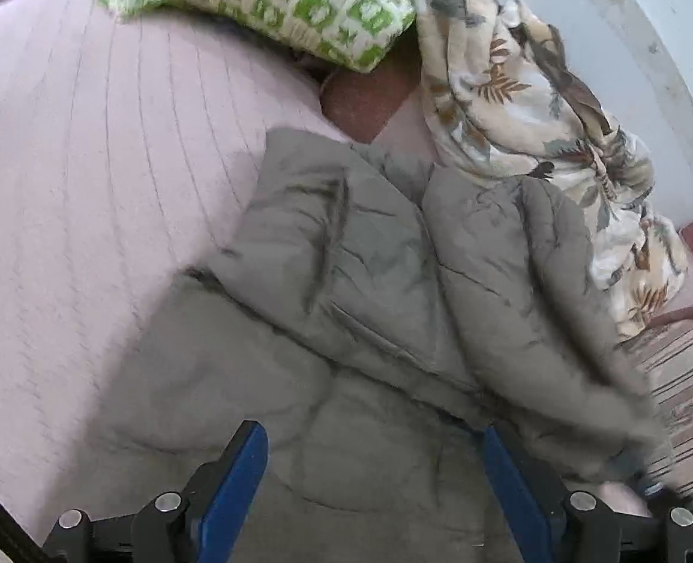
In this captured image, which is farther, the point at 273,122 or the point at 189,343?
the point at 273,122

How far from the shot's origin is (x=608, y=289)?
57.6 cm

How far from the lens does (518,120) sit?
482 mm

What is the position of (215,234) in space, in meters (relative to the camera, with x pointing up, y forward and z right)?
(0.034, 0.249, -0.093)

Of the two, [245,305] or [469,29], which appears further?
[469,29]

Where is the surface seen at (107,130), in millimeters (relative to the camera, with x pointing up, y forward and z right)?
(127, 234, -192)

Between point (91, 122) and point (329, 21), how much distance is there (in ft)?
0.871

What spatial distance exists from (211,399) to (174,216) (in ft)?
0.464

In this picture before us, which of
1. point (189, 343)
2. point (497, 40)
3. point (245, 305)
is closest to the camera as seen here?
point (189, 343)

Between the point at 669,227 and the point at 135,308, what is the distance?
1.091 meters

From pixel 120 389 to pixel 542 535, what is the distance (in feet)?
0.522

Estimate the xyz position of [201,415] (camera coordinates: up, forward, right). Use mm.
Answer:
(-56, 145, -64)

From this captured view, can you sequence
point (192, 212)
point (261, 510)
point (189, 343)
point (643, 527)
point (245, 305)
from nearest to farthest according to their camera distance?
point (643, 527) < point (261, 510) < point (189, 343) < point (245, 305) < point (192, 212)

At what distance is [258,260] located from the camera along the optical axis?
19.7cm

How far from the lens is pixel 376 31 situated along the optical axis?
34.1 centimetres

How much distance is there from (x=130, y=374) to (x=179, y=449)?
39 mm

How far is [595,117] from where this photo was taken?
51.9 cm

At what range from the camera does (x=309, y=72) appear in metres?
0.496

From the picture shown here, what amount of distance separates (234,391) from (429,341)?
11.9 cm

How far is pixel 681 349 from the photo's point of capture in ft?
2.000

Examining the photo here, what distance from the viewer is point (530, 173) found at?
1.649 feet

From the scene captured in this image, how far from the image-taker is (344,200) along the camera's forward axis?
0.241 metres

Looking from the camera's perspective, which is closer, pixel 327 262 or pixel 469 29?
pixel 327 262
